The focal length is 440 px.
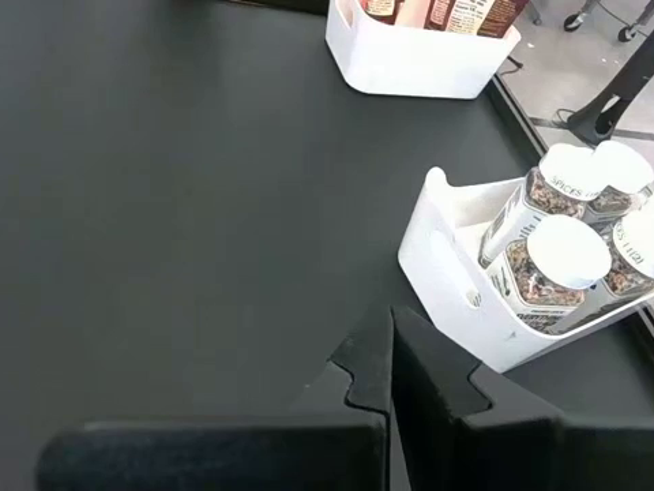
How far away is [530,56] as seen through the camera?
8.533 feet

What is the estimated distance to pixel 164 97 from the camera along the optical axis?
40.4 centimetres

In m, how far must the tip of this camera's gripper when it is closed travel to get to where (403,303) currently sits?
0.228

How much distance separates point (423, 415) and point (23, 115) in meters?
0.398

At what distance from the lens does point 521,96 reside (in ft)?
7.416

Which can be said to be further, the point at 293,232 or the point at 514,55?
the point at 514,55

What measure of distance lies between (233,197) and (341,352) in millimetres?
292

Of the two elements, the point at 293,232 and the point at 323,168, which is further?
the point at 323,168

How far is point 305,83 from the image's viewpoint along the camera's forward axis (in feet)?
1.548

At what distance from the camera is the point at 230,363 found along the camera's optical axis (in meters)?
0.273

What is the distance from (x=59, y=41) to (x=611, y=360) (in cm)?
55.4

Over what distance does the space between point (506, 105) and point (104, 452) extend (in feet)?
1.881

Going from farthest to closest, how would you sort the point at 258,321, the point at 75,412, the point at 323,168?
the point at 323,168, the point at 258,321, the point at 75,412

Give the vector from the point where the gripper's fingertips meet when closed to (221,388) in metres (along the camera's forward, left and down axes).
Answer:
(0.155, 0.078, 0.065)

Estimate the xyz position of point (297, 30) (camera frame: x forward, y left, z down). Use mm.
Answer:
(534, 35, -258)

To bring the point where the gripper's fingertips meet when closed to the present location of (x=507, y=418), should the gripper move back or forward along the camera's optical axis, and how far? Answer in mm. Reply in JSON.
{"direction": "back", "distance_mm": 53}

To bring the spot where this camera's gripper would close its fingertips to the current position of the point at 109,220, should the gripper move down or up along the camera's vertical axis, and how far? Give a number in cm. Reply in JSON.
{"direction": "up", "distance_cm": 3.7}

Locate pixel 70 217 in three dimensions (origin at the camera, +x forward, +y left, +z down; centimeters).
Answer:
(30.8, 17.5, -1.9)

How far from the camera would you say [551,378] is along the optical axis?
1.051 feet

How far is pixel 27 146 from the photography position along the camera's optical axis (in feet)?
1.099

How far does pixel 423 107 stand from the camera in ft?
1.650

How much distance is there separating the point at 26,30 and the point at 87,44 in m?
0.050

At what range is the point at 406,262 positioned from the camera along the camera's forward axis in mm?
341

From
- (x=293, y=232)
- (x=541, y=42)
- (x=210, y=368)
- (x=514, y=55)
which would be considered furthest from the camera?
(x=541, y=42)

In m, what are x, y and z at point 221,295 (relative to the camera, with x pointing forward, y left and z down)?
(0.300, 0.070, 0.033)

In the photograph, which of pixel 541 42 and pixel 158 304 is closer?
pixel 158 304

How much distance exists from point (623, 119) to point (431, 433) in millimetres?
2826
